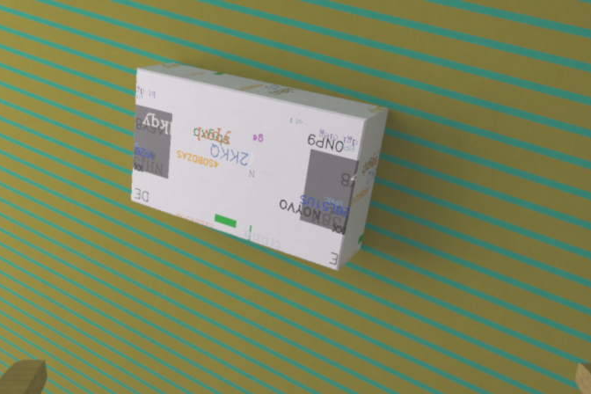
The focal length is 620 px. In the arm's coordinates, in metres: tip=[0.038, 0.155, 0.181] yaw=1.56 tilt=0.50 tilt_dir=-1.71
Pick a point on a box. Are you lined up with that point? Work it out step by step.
Box: pixel (257, 159)
Going straight down, the gripper lands at: (478, 160)
Offset right in the image: about -0.089 m
Offset up in the image: about -0.003 m
Image right, in the arm's axes = (cos(yaw), sin(yaw)) = (cos(1.56), sin(1.56)) = (0.011, 1.000)
Image up, in the arm's axes = (-sin(yaw), cos(yaw)) = (-1.000, 0.011)
Move = offset right * image right + offset up * image up = -0.089 * (0.011, 1.000) + (-0.003) * (-1.000, 0.011) = (0.002, -0.089) m
Target = tip + move = (0.038, 0.155) + (0.002, -0.089) = (0.040, 0.066) m
Length of the move = sqrt(0.002^2 + (-0.089)^2) = 0.089 m
Lined up (within 0.02 m)? 0.089 >= 0.02, so no
